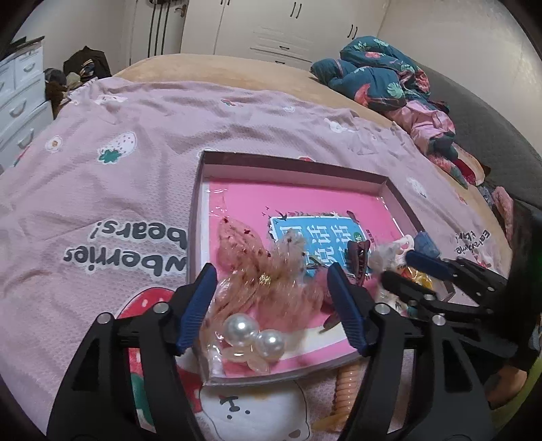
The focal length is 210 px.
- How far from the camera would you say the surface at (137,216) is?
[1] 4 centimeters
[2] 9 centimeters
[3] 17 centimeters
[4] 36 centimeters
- 3
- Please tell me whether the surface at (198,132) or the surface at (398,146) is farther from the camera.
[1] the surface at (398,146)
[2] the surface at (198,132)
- 1
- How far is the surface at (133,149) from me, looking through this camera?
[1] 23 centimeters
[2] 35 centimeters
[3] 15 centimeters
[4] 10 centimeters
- 1
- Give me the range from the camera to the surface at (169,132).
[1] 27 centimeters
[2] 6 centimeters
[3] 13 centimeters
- 1
